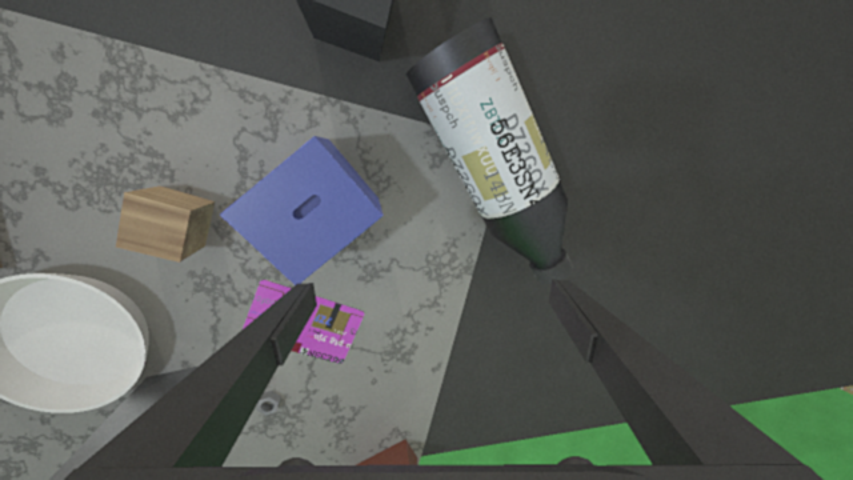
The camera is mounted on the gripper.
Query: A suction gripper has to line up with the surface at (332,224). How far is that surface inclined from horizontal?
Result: approximately 0 deg
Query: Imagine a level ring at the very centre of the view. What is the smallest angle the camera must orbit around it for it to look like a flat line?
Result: approximately 71 deg
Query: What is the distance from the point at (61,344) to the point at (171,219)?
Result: approximately 14.6 cm
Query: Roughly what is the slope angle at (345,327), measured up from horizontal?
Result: approximately 0 deg
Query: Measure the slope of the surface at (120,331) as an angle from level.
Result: approximately 0 deg
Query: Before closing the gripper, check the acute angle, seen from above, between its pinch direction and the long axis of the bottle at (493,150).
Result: approximately 61 deg
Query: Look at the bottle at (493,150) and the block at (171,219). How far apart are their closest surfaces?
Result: approximately 15.8 cm
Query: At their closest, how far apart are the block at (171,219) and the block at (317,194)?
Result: approximately 3.1 cm
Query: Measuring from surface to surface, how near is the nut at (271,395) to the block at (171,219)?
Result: approximately 13.4 cm
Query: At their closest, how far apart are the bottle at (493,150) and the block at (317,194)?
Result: approximately 5.8 cm
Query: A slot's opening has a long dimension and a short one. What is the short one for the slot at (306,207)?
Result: approximately 0.6 cm
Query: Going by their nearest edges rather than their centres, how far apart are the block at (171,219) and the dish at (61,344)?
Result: approximately 4.2 cm
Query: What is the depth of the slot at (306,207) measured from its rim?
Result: approximately 0.6 cm
